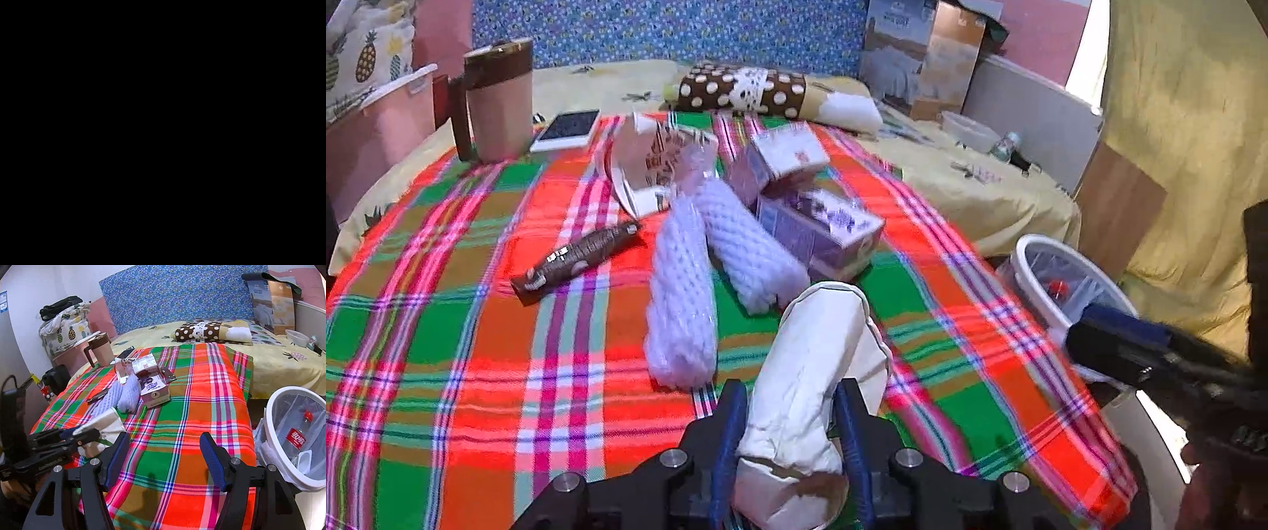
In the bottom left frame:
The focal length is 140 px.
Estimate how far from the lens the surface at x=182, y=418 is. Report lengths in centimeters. 22.5 cm.
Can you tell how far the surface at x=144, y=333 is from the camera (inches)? 46.6 in.
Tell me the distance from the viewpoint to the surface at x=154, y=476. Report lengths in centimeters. 15.3 cm.
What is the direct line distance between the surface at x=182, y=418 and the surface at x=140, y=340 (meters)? 0.990 m.
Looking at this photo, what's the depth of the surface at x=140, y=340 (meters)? 1.044 m.
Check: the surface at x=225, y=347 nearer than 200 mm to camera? No.
